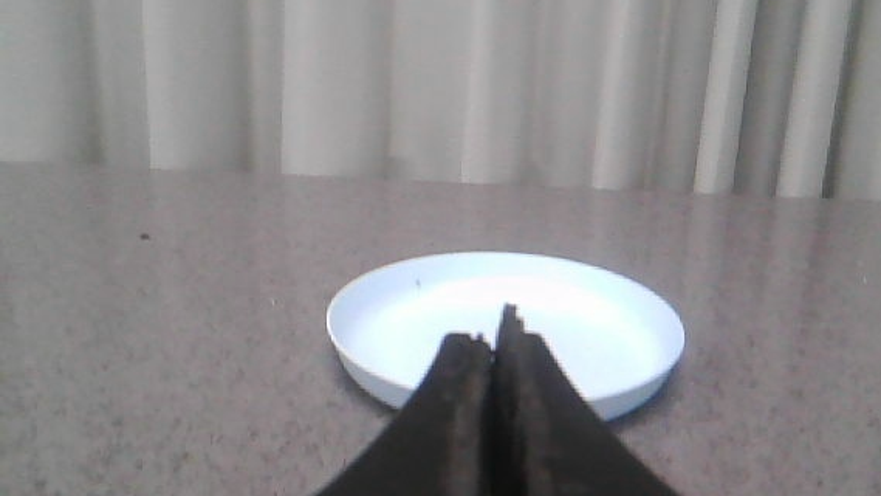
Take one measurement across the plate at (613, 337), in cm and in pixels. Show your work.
True span ≈ 17.8 cm
Opposite edges: (326, 323), (683, 342)
Span in pixels = √((683 - 326)² + (342 - 323)²) = 358 px
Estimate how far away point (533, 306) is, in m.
0.46
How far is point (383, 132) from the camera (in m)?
0.73
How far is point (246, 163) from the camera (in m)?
0.75
